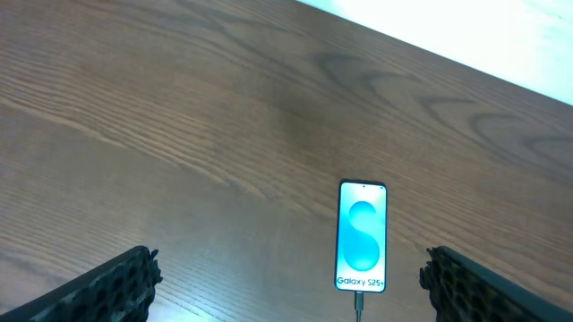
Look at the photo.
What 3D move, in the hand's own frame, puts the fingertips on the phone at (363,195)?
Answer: Right 11.4 centimeters, down 17.1 centimeters, forward 30.7 centimeters.
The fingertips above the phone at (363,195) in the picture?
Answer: No.
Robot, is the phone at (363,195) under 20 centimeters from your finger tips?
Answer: No.
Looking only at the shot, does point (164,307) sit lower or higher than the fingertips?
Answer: Lower.
